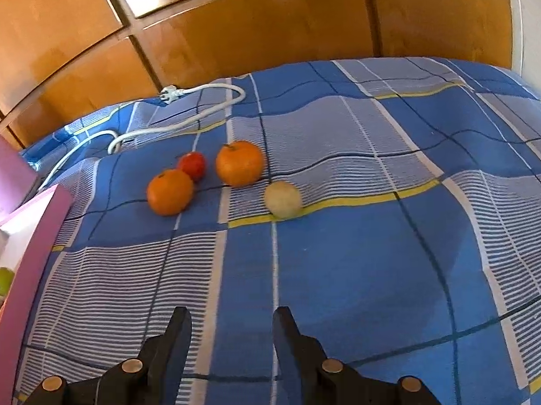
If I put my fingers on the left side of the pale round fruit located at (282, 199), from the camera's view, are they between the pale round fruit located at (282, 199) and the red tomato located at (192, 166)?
yes
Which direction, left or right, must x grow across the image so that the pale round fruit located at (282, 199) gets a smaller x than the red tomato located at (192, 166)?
left
